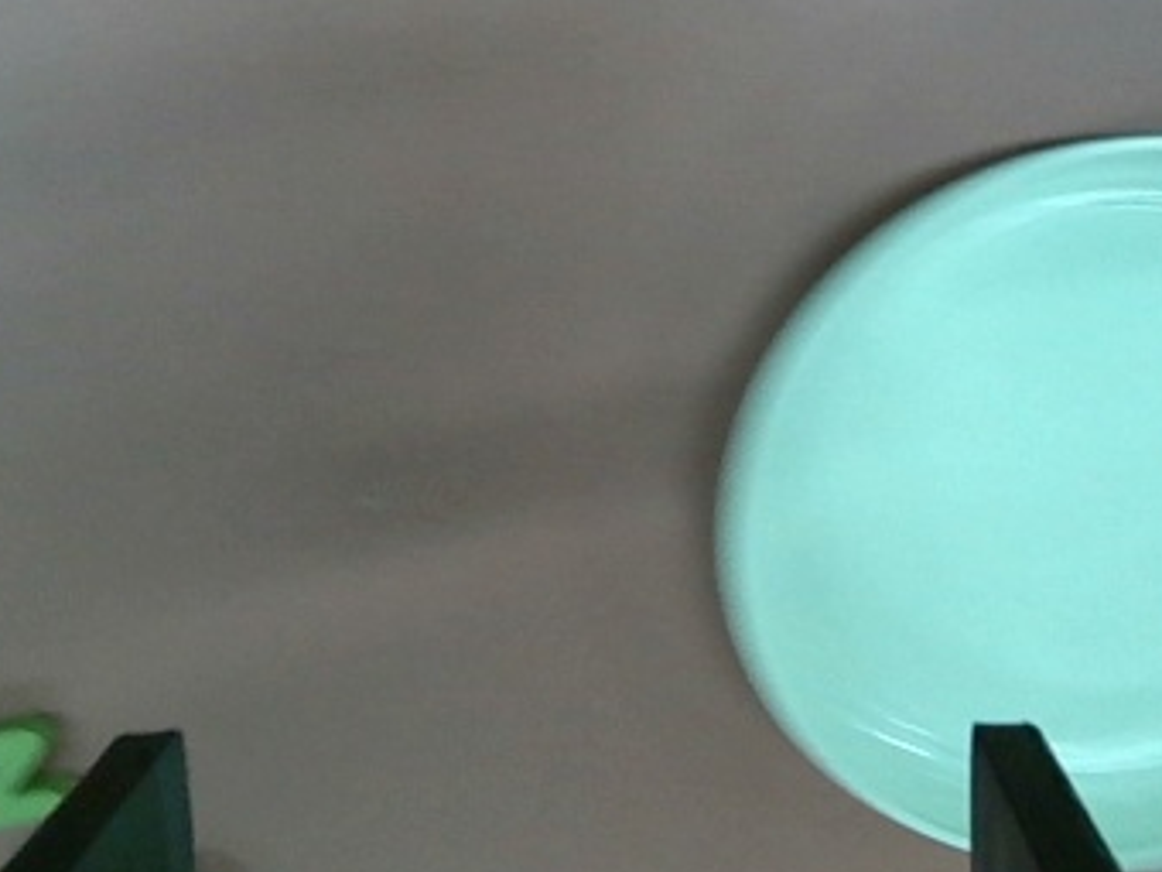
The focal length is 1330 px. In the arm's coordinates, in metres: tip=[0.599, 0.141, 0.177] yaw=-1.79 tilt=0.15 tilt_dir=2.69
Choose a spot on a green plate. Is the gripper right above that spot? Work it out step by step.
Green plate: at (1143, 453)
Where the gripper would land: (641, 319)
Offset right in the picture ≈ 0.130 m
Offset up in the picture ≈ -0.038 m
Picture right, in the arm's axes = (cos(yaw), sin(yaw)) = (cos(-1.79), sin(-1.79)) = (-0.217, -0.976)
Picture up, in the arm's axes = (-sin(yaw), cos(yaw)) = (0.976, -0.217)
Move = offset right * picture right + offset up * picture up = 0.130 * (-0.217, -0.976) + (-0.038) * (0.976, -0.217) = (-0.065, -0.119) m
Target = tip + move = (0.599, 0.141) + (-0.065, -0.119) = (0.534, 0.022) m
Length of the move = sqrt((-0.065)^2 + (-0.119)^2) = 0.136 m
Lined up (within 0.02 m)? 0.136 >= 0.02, so no
